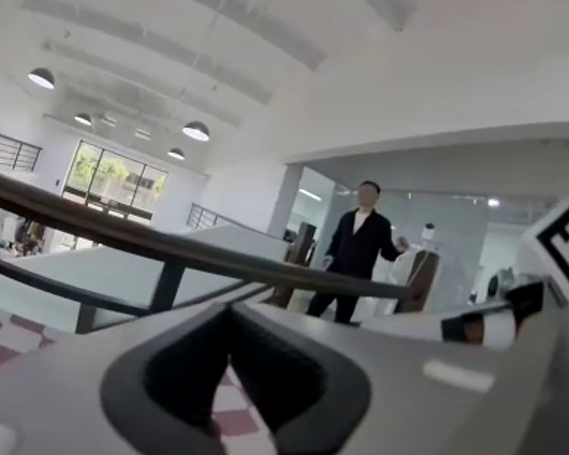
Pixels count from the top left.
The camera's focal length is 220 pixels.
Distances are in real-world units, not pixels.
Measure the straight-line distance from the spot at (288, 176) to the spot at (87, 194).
4.62 meters.
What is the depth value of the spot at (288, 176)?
3.63 meters.
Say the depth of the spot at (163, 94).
3.60 meters.
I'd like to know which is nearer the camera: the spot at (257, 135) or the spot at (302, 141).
The spot at (302, 141).
